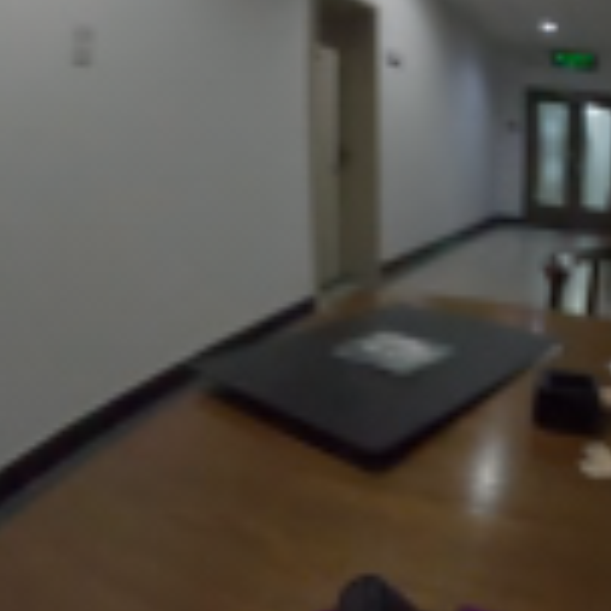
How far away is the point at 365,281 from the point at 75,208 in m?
2.444

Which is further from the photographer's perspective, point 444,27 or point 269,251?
point 444,27

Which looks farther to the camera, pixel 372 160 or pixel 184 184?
pixel 372 160

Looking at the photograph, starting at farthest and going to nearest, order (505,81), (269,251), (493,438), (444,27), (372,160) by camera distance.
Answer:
(505,81)
(444,27)
(372,160)
(269,251)
(493,438)

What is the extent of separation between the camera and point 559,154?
5.714m

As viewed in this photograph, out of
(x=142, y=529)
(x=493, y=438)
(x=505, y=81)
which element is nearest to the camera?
(x=142, y=529)

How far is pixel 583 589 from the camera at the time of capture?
0.199m

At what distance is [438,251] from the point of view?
489.7 centimetres

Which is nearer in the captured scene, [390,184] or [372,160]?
[372,160]

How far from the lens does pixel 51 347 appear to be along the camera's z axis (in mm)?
1708

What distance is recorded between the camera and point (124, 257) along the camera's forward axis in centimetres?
195.7

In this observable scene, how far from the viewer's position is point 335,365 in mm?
472

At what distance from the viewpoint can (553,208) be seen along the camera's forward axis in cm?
591.8

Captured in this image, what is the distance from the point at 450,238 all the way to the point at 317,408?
5.056 meters

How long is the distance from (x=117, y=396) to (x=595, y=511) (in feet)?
6.478

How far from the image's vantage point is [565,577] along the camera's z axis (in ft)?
0.688

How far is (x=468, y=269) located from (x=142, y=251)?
2.845 metres

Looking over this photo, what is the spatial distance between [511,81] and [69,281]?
19.216 ft

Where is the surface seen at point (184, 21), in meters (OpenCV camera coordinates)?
(-0.553, -1.219, 1.948)

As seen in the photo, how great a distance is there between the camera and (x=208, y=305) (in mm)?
2404

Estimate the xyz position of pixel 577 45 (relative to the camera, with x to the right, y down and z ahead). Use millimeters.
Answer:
(2934, -3266, 5088)

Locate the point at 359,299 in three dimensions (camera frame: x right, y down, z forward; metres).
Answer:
(0.074, -0.009, 0.729)

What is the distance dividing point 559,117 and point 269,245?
4719 mm
